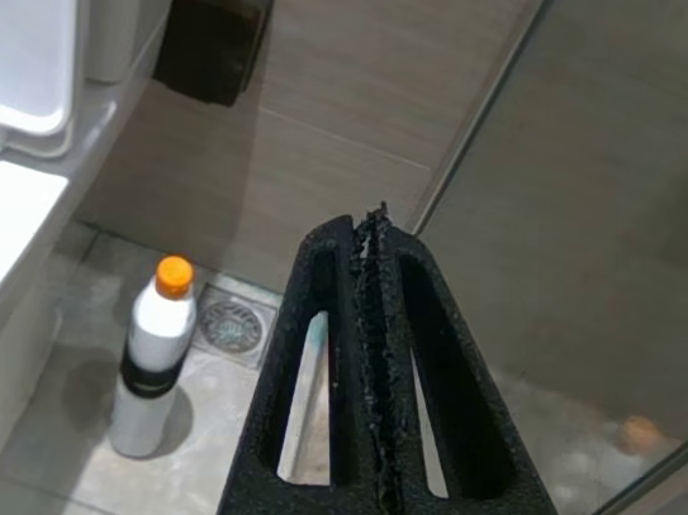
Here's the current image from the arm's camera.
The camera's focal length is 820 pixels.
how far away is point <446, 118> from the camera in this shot Somewhere near 847 mm.
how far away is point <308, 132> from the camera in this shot Somewhere near 883 mm.
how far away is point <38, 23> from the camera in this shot Somewhere near 472 mm.
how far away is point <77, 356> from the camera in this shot Somewhere near 920 mm.
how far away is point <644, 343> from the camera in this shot Somewhere near 977 mm.
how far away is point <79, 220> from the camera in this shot Somewhere near 1038 mm.
